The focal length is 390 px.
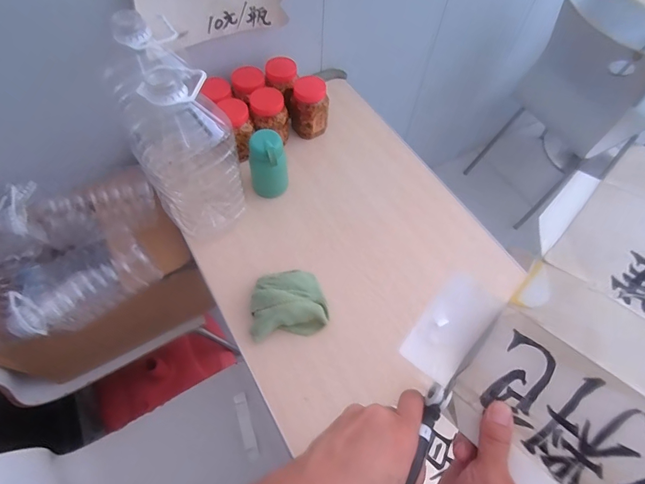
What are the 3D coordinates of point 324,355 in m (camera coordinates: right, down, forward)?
(0.003, 0.193, 0.663)

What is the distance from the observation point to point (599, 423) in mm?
278

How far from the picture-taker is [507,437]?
297 mm

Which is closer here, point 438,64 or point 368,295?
point 368,295

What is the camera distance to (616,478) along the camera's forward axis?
0.268 m

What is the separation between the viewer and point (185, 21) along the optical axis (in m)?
0.750

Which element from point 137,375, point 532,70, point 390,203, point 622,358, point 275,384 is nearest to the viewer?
point 622,358

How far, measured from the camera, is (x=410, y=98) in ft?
4.333

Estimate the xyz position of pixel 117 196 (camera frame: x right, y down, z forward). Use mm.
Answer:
(-399, -89, 758)

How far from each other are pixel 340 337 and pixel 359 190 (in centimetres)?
34.1

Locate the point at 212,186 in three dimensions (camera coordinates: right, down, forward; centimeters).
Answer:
(-19.7, -10.0, 69.7)

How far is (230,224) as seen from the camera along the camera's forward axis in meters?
0.771

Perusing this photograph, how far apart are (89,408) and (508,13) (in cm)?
175.1

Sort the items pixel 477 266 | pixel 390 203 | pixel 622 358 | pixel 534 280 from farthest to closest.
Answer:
pixel 390 203 → pixel 477 266 → pixel 534 280 → pixel 622 358

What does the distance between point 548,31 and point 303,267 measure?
1198mm

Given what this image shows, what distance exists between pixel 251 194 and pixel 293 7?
408 millimetres

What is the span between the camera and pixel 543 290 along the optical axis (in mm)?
309

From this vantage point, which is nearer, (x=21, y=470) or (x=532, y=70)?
(x=21, y=470)

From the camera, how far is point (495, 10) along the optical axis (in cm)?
126.3

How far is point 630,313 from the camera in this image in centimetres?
28.5

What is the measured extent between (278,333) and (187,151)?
33.4cm

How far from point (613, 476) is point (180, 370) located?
3.827 feet

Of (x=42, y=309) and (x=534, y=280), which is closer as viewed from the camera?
(x=534, y=280)
